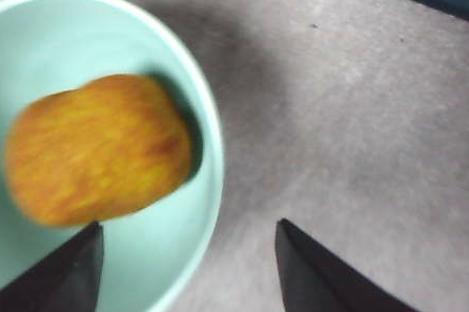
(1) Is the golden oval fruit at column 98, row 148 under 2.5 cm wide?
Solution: no
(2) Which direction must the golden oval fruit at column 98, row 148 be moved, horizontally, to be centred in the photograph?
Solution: right
